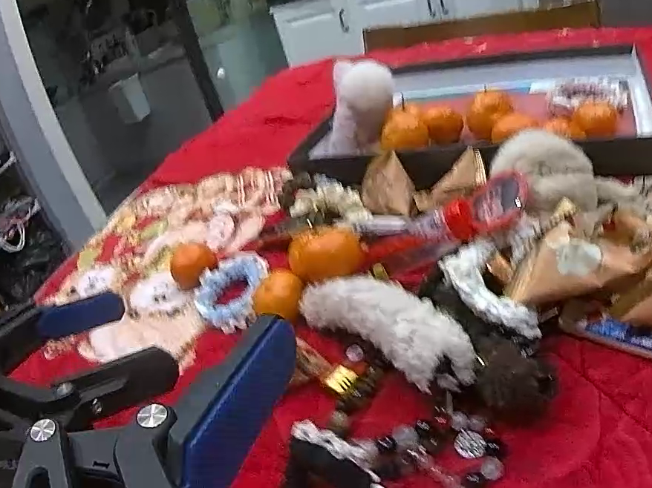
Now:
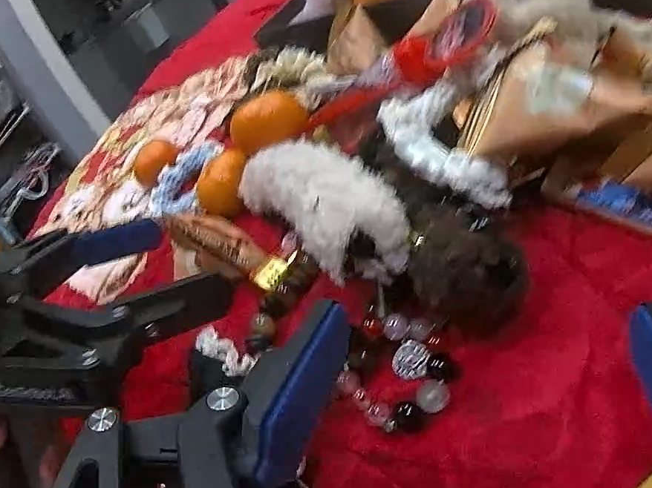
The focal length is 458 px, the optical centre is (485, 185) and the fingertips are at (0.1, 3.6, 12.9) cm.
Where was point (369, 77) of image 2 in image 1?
[420, 226]
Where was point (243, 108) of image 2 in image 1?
[307, 239]
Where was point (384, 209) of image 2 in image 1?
[459, 340]
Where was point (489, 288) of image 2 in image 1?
[541, 393]
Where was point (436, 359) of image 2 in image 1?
[491, 443]
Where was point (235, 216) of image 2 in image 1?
[295, 327]
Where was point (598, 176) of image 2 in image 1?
[599, 313]
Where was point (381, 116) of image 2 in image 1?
[445, 268]
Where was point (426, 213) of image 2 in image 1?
[486, 342]
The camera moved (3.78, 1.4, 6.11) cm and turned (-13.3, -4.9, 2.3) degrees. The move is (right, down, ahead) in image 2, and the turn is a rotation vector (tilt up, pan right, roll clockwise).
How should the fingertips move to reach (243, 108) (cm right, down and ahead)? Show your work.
In image 1: (307, 239)
Lens distortion: too large to triangulate
Depth ≈ 19.4 cm
Right of the camera ≈ -11.5 cm
Down from the camera ≈ -3.7 cm
Offset = (right, down, depth) - fingertips = (-11.5, -3.7, 19.4) - (0.1, 3.6, 12.9) = (-11.6, -7.3, 6.5) cm
Would closing now pinch that exact spot? no
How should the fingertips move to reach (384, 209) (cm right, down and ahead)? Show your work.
In image 1: (459, 340)
Lens distortion: small
Corrected for the turn = (459, 340) rotated by (13.3, 4.9, -2.3) degrees = (503, 228)
Parallax in x = 503 - 384 = 119 px
Pixels from centre = 503 - 485 = 18 px
Depth = (focal length · move right - pixels from centre · move ahead) / parallax = (458 · 3.78 - 18 · 6.11) / 119 = (1731.24 - 109.98) / 119 = 1621.26 / 119 = 13.6 cm
Right of the camera = (x - centre x) · depth / focal length = (384 - 485) · 13.6 / 458 = -3.0 cm
Down from the camera = (y - centre y) · depth / focal length = (209 - 185) · 13.6 / 458 = 0.7 cm
Offset = (right, down, depth) - fingertips = (-3.0, 0.7, 13.6) - (0.1, 3.6, 12.9) = (-3.1, -2.9, 0.7) cm
Would closing now pinch that exact spot? no
